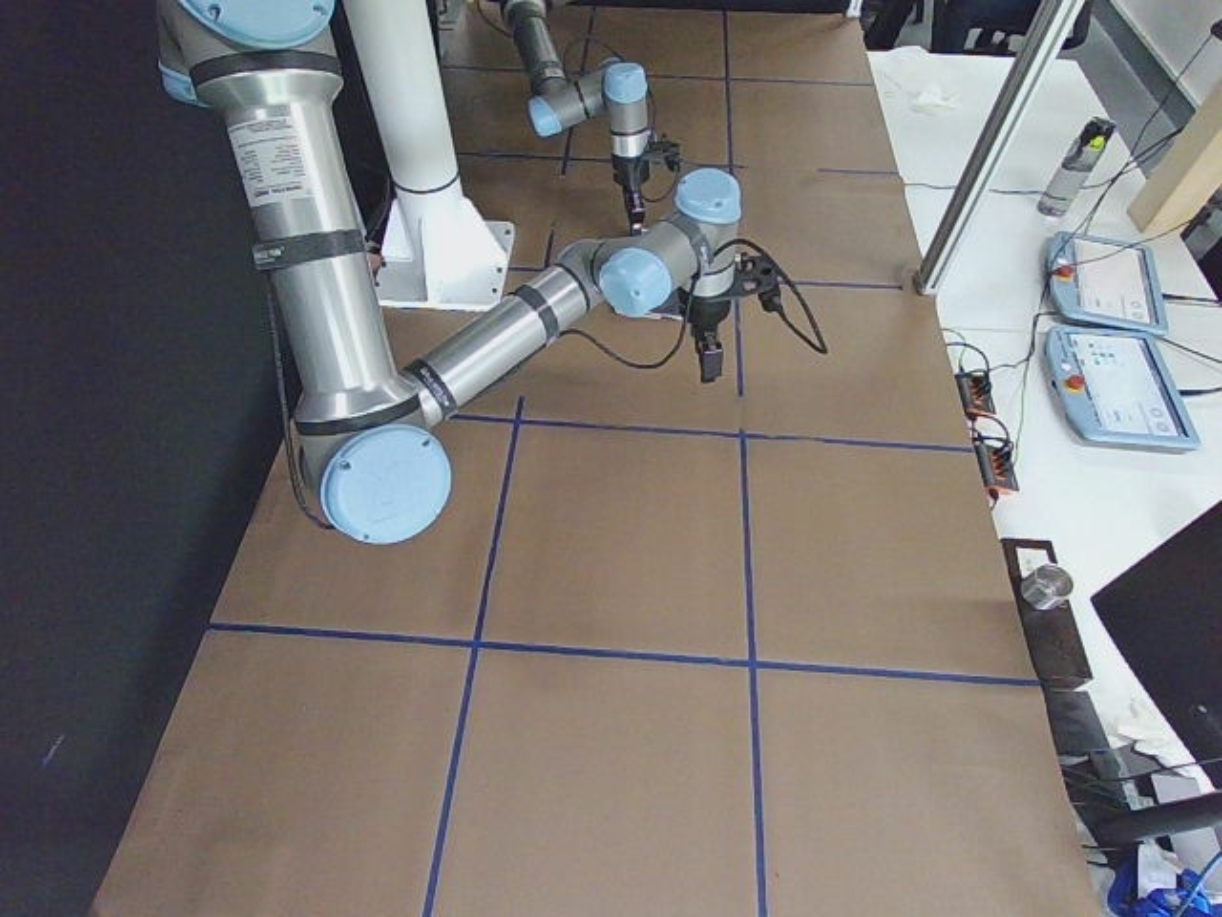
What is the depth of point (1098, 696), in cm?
107.1
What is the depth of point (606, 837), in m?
0.88
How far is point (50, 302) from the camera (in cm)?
78.9
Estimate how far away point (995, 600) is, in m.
1.06
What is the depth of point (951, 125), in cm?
199.4
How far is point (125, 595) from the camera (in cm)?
98.4
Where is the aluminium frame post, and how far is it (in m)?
(1051, 37), 1.020 m
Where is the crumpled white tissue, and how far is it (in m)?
(932, 100), 2.036 m
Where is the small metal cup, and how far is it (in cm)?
(1043, 587), 108.6 cm
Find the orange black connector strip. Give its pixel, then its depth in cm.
(995, 463), 128.4 cm
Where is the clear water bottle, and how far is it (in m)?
(1075, 165), 1.680 m
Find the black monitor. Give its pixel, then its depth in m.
(1163, 610), 0.886 m
